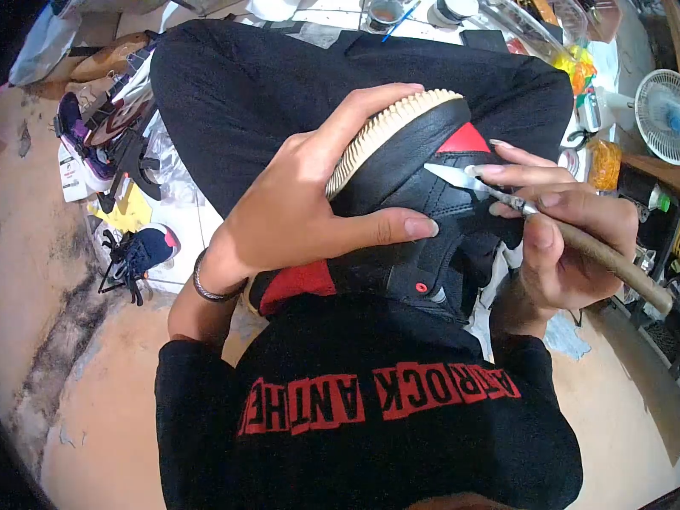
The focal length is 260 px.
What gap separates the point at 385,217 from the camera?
0.141 meters

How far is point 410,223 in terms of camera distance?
14.0 centimetres

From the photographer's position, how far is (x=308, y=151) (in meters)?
0.138

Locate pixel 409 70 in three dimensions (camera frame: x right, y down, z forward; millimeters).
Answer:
(81, -227, 254)

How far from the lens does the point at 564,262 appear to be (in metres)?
0.106

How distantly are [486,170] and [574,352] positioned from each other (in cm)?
71.2

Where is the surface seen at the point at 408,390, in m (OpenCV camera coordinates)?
(0.053, 0.111, 0.185)

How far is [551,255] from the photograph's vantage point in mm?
88

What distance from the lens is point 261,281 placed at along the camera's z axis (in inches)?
8.92

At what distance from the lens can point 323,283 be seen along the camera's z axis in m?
0.210

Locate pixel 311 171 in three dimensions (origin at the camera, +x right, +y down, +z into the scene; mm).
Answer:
(-16, -46, 141)

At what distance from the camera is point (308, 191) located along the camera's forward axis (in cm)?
14.4

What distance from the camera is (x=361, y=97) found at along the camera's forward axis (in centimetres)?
12.9
